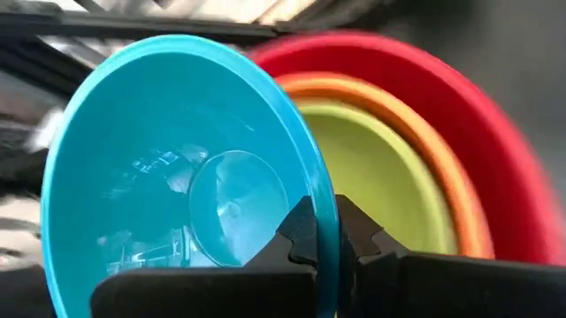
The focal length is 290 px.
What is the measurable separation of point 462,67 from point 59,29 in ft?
1.137

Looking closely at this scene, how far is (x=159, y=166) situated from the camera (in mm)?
158

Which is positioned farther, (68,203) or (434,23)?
(434,23)

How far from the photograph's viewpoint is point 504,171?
122 millimetres

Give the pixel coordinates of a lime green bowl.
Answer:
[380, 177]

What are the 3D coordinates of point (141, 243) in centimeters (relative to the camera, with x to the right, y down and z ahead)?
(-7.8, 4.6, 15.7)

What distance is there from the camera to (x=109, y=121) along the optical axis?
139mm

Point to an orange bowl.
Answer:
(424, 140)

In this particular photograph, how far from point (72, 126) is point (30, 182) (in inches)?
16.36

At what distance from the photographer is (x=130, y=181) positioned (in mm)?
158

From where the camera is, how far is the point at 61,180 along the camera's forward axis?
0.462ft

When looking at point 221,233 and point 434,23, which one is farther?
point 434,23

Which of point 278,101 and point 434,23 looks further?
point 434,23

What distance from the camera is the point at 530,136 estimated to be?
0.202m

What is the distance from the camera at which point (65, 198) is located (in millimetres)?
143

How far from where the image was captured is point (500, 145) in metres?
0.122

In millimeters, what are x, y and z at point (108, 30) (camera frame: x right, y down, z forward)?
(-154, -114, 250)

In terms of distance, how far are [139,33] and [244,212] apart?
21.2 cm

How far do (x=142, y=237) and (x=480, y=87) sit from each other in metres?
0.271
